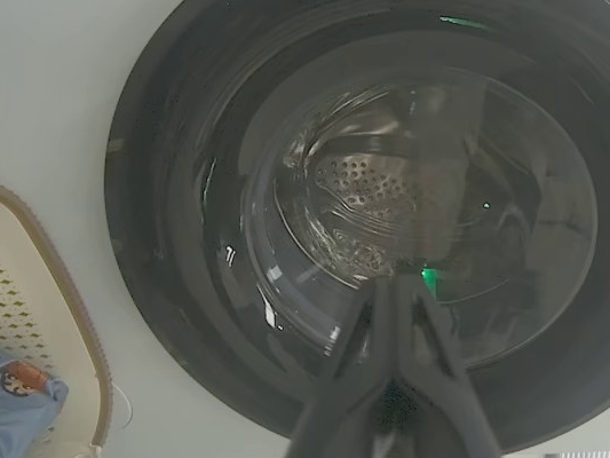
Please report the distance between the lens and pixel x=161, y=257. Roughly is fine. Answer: 49cm.
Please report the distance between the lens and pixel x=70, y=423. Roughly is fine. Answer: 59cm.
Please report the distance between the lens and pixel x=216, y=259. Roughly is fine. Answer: 50cm.
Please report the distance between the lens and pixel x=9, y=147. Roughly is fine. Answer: 50cm.
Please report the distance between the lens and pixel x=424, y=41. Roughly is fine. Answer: 39cm.
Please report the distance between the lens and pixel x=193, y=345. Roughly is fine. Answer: 53cm.
